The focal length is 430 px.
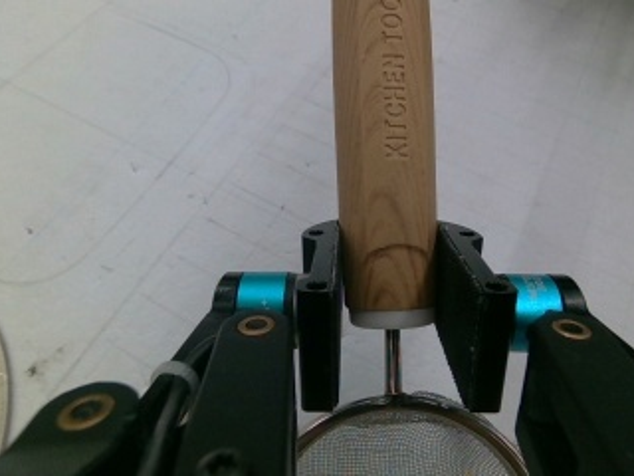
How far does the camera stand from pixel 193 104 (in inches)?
8.52

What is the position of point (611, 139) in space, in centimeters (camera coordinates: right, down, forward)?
(14.7, -4.9, 20.3)

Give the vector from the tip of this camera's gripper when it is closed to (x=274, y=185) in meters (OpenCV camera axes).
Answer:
(-0.036, -0.031, 0.081)

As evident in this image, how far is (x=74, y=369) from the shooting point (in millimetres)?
160

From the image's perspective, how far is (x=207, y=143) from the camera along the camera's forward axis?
0.20m

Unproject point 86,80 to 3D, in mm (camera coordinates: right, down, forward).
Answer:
(-116, -80, 224)

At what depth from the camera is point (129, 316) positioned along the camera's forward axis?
0.17 m

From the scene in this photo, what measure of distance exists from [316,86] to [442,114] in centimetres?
6.6

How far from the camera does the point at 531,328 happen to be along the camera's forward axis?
6.9cm

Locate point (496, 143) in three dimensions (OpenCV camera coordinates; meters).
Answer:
(0.087, -0.046, 0.203)

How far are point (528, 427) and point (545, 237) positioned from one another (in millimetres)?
134

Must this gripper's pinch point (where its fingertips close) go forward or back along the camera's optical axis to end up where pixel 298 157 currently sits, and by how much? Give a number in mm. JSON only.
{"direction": "forward", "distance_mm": 88}

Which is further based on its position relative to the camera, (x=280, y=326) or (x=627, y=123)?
(x=627, y=123)

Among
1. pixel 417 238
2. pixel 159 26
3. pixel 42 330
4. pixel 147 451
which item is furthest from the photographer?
pixel 159 26

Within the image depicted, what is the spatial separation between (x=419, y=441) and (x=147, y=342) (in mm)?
113

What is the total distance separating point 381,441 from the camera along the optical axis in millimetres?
90

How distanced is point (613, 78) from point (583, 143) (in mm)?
54

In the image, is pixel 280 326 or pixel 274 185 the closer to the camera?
pixel 280 326

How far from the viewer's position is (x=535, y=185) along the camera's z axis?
0.629 feet

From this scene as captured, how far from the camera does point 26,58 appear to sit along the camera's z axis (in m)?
0.23

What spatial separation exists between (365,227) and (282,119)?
0.14 meters

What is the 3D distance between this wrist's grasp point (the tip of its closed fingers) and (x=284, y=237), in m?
0.08

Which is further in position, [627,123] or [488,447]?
[627,123]

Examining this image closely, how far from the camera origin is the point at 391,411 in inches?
3.55

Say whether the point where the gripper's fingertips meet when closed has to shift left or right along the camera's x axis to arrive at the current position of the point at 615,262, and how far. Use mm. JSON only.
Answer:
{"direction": "right", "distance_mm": 109}

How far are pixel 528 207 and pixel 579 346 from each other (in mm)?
140

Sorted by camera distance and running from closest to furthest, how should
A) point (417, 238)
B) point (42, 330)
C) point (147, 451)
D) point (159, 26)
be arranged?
point (147, 451), point (417, 238), point (42, 330), point (159, 26)
